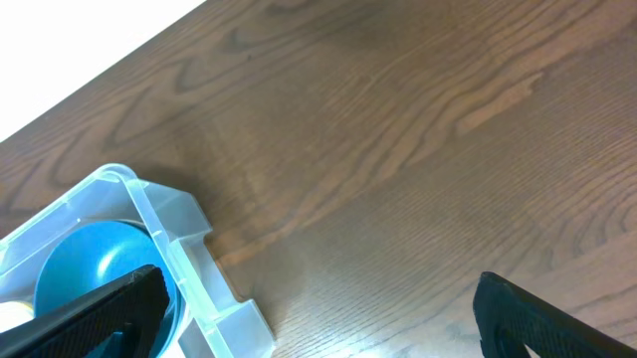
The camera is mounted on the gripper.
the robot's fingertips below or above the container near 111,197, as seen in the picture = Below.
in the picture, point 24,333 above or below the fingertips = Below.
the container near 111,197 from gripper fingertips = 34.1 cm.
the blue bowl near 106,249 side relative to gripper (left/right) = Left.
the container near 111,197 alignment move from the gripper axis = 22.5 cm to the left / 9.5 cm down.
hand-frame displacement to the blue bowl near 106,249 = 25.6 cm to the left / 17.0 cm down / 24.5 cm forward.
